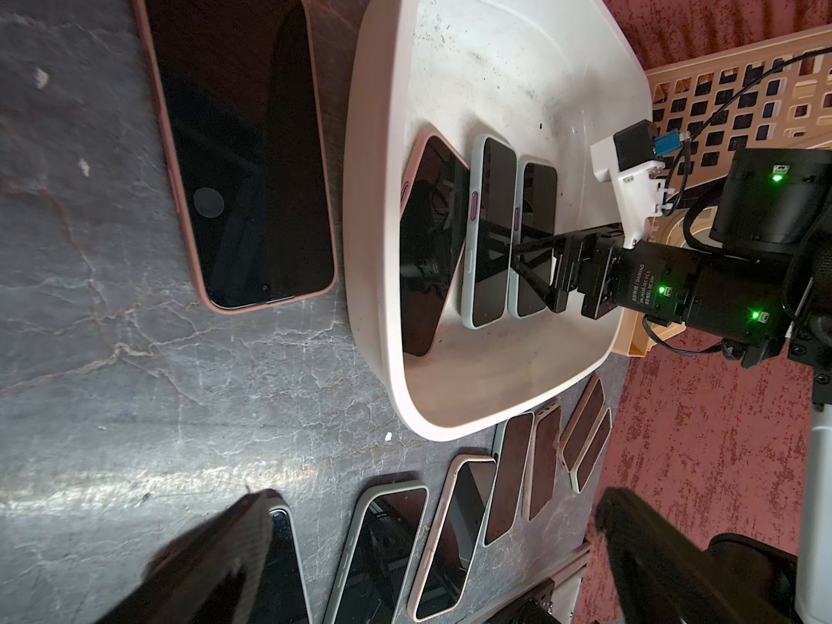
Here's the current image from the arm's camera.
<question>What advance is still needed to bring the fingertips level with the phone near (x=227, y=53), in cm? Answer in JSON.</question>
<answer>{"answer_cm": 13.1}</answer>
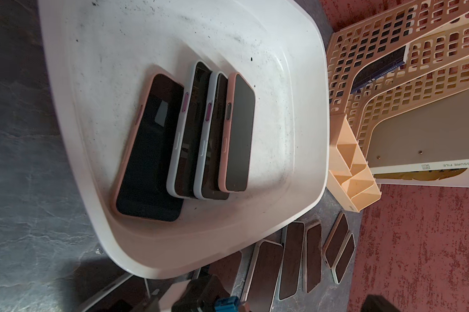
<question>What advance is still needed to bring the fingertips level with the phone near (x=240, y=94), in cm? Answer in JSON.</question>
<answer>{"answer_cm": 25.1}</answer>
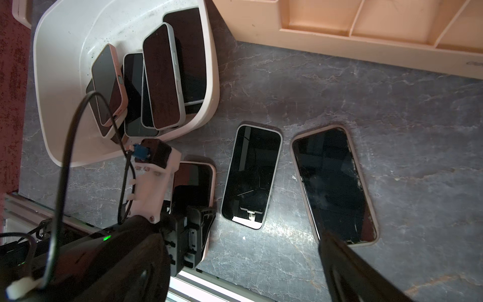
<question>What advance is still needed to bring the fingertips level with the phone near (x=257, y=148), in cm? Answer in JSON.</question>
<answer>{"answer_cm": 18.1}</answer>
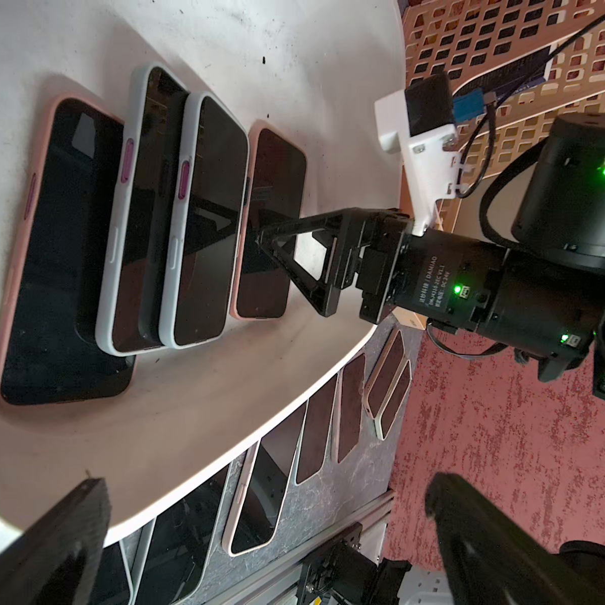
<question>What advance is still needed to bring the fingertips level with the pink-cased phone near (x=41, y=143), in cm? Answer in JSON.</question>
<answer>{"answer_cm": 11.7}</answer>
